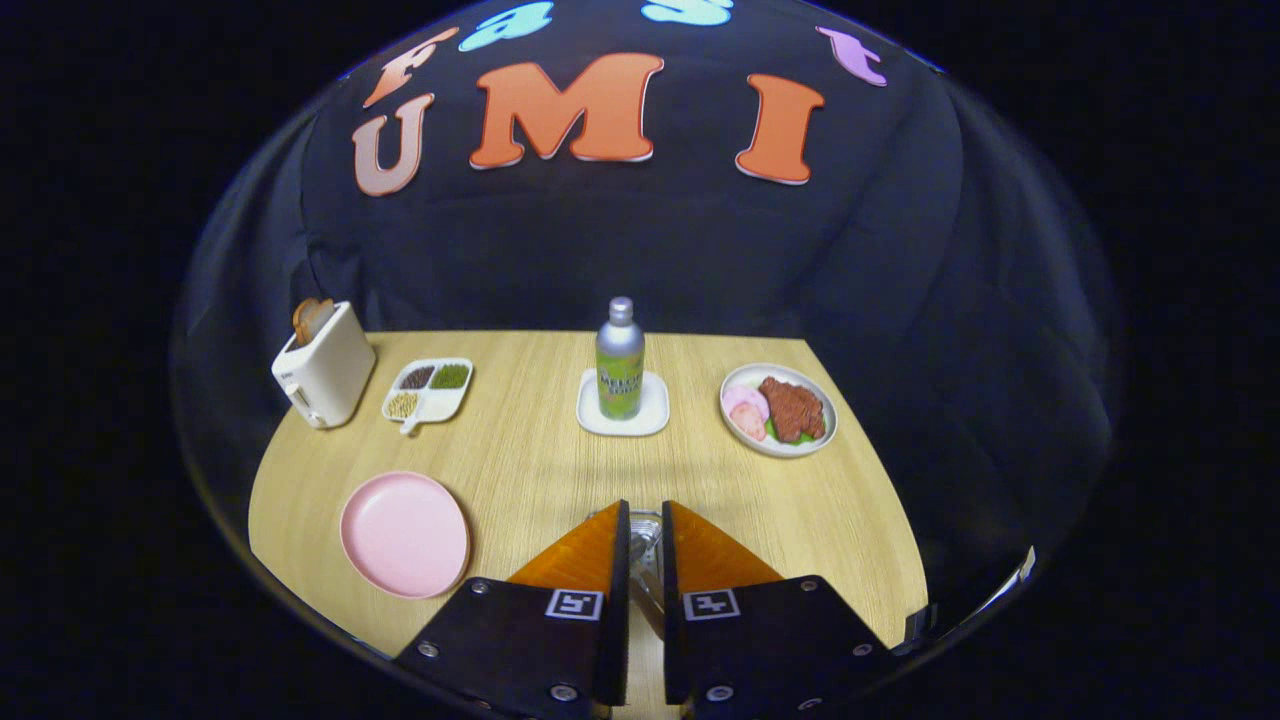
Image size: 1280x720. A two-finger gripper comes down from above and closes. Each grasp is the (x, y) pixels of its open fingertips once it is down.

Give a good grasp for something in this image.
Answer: [[591, 321], [649, 331]]

